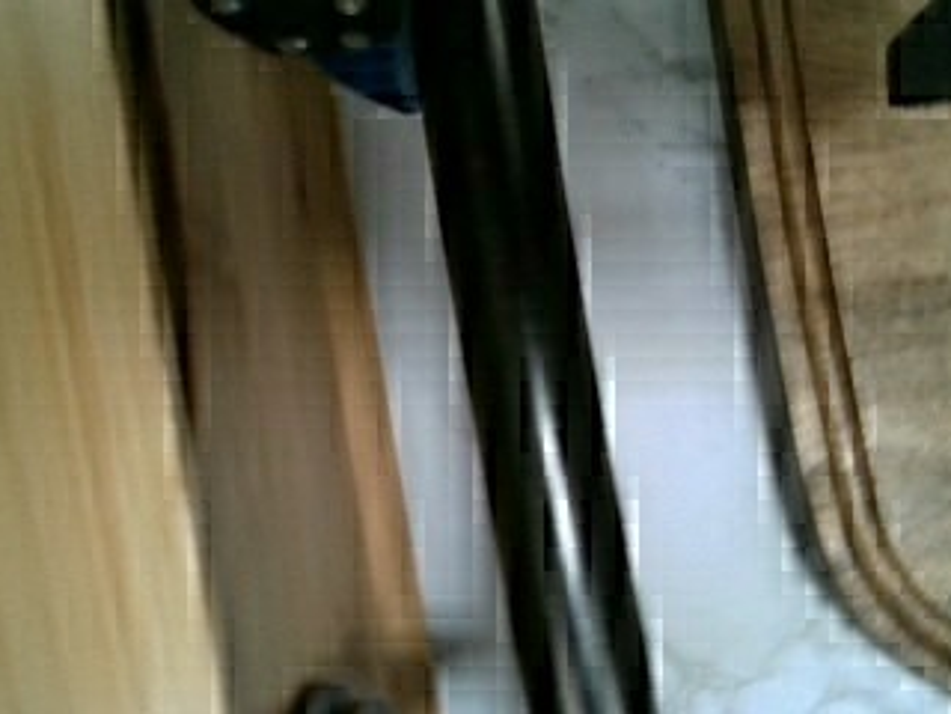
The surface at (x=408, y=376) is 0 millimetres above the countertop.
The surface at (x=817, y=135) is 15 millimetres above the countertop.
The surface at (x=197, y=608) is 127 millimetres above the countertop.
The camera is 231 millimetres above the countertop.
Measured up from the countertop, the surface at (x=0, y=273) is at 126 millimetres.
